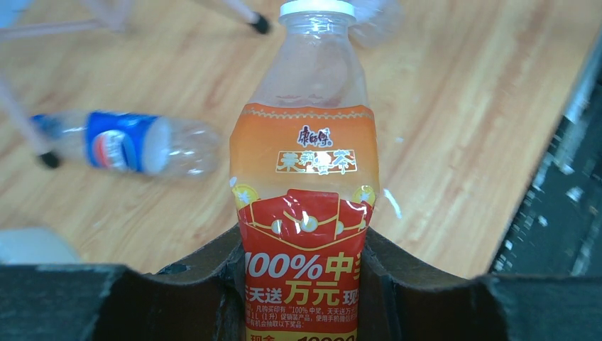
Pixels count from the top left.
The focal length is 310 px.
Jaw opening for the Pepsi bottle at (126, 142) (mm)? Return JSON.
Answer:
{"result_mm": 66}
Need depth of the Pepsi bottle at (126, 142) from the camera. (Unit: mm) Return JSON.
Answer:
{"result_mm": 322}
